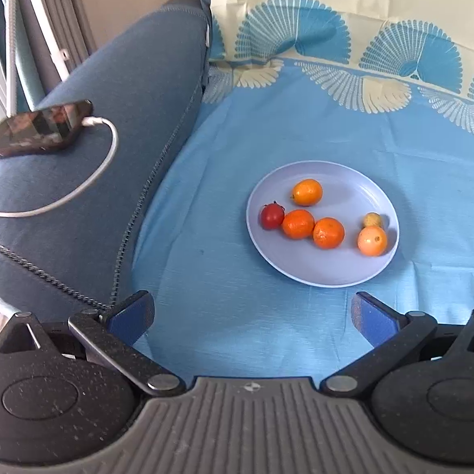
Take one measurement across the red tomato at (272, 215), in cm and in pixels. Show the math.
Real size ≈ 3.3 cm
Opposite edges: (272, 203), (272, 229)
Apparent size = 229 - 203 = 26 px
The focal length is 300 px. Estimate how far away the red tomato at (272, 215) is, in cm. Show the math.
Depth = focal length * real size / apparent size = 300 * 3.3 / 26 = 38.1 cm
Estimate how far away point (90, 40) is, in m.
0.77
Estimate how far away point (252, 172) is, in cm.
44.6
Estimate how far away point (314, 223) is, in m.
0.36
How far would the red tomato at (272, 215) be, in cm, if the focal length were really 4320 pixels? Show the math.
Depth = focal length * real size / apparent size = 4320 * 3.3 / 26 = 548.3 cm
